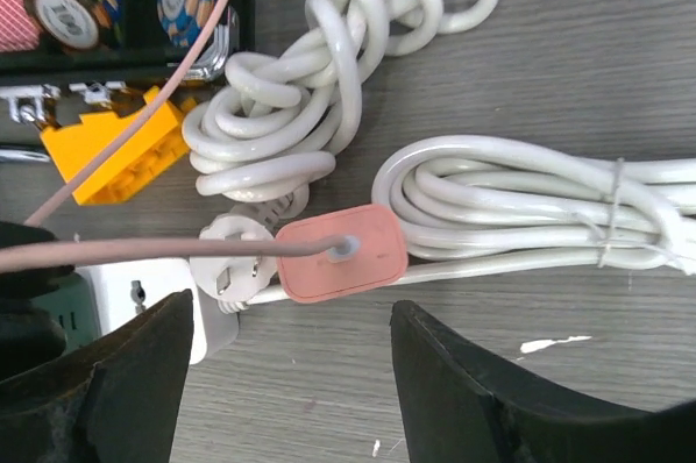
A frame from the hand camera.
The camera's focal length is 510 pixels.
Suppose wrapping paper unrolled sideways across the frame reached the white power strip at (158, 278) first and the pink plug at (361, 266) second. Which edge, right or left, did it start at? Answer: Left.
If the left and right halves of the photo were swapped, would the white power strip at (158, 278) end up in the left half? Answer: No.
